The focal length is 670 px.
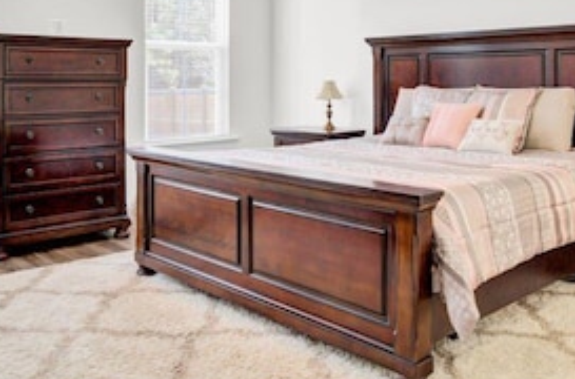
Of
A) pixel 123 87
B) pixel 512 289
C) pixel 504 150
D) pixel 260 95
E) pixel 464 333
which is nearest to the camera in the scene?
pixel 464 333

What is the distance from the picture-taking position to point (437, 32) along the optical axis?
500cm

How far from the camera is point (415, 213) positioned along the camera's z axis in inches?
97.5

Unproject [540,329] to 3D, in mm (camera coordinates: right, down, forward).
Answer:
(1188, 644, 3206)

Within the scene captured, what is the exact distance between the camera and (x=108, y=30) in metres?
5.38

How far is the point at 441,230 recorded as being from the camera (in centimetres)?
257

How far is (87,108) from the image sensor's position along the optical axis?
15.8ft

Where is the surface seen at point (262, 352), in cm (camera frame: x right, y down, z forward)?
(-10, 68, 296)

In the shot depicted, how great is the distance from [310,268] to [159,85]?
3.33m

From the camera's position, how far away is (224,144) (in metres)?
6.30

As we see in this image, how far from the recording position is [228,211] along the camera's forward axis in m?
3.40

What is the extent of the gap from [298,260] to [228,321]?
1.77 ft

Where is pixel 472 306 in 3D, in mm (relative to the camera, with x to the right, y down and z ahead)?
(691, 424, 2536)

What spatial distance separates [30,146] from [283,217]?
2333mm

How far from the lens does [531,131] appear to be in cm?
414

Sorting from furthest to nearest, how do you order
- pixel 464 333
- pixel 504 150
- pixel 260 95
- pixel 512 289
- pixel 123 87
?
pixel 260 95, pixel 123 87, pixel 504 150, pixel 512 289, pixel 464 333

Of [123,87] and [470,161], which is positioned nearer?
[470,161]

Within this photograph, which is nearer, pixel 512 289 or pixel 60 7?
pixel 512 289

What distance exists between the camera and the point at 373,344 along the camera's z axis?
107 inches

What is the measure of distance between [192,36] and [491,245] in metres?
3.98

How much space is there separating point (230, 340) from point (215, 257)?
555 millimetres

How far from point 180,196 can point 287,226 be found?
2.98ft
